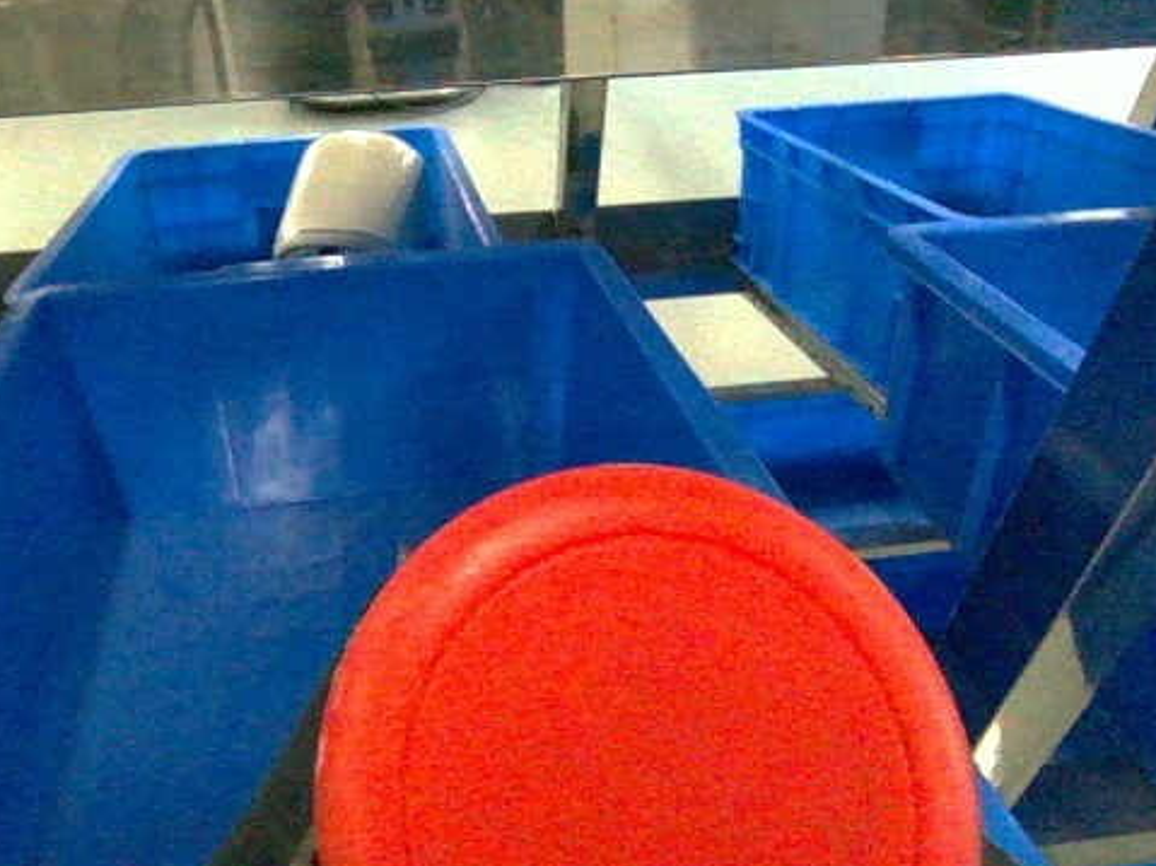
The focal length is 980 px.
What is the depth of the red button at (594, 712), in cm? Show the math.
True size ~ 4.1 cm
Opposite edges: (327, 712), (954, 712)
Size in the image = 954 - 327 = 627 px
Depth = focal length * true size / size in the image = 980 * 4.1 / 627 = 6.4 cm
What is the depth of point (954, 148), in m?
1.101
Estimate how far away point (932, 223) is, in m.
0.643
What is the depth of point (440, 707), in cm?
6.2
